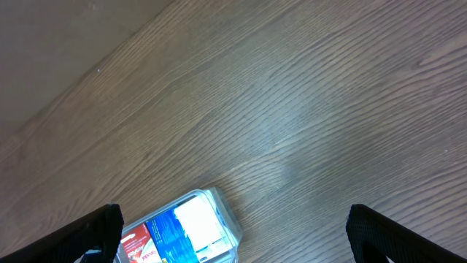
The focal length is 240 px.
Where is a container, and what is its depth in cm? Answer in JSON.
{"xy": [190, 232], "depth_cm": 43.3}
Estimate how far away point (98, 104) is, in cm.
56.0
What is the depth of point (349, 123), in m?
0.41
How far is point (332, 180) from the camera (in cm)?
41.1
